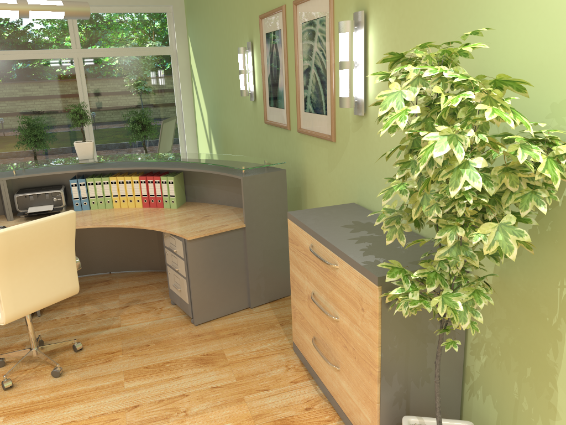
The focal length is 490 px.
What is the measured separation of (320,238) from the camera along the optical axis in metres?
2.58

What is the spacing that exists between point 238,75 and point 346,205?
121 inches

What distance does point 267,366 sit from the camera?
3.14 meters

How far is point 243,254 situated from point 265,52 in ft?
6.49

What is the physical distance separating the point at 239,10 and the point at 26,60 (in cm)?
464

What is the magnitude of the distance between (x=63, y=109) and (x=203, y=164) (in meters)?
5.31

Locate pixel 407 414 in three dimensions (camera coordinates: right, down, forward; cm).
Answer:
(58, 93, 227)

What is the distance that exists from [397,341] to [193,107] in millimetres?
7519

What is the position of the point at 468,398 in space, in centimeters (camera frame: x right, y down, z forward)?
(89, 88, 234)

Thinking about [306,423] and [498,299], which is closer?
[498,299]

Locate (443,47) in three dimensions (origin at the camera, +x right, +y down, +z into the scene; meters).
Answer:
(0.71, -0.73, 2.18)

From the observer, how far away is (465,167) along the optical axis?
1.35 m

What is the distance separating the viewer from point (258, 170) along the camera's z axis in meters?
3.87

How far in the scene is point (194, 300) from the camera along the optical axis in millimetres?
3638

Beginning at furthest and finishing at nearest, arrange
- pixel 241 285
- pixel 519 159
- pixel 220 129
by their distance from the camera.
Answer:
1. pixel 220 129
2. pixel 241 285
3. pixel 519 159

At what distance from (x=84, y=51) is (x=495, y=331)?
8.09 metres

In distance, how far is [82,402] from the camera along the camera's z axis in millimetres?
2874

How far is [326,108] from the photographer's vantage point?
3438 mm

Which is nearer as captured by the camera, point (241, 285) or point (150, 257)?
point (241, 285)

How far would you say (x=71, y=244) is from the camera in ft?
10.1

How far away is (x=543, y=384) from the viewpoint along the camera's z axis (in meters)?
1.88

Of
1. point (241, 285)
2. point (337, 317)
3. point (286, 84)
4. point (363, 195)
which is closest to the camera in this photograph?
point (337, 317)
